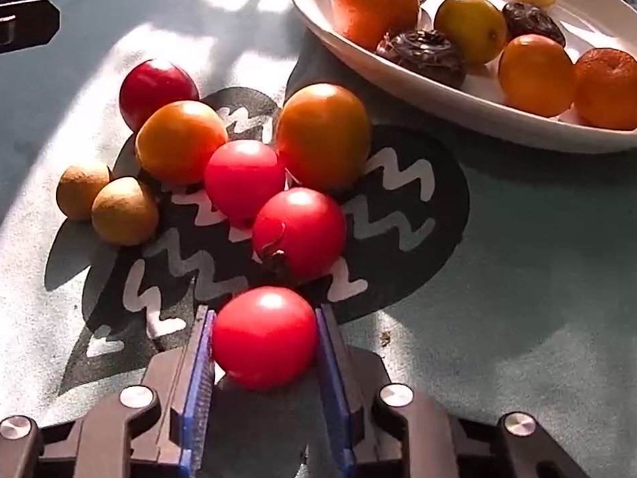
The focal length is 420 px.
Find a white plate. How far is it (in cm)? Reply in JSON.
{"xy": [593, 18], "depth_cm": 21.2}
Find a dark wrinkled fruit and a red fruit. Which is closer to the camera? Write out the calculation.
Dark wrinkled fruit: at (526, 18), depth ≈ 18.2 cm
Red fruit: at (267, 328), depth ≈ 10.9 cm
Comparison: 10.9 < 18.2
Closer to the camera: red fruit
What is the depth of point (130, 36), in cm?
27.4
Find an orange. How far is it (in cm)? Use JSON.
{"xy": [536, 73], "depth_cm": 14.0}
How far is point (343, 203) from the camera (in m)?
0.158
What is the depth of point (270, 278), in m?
0.144
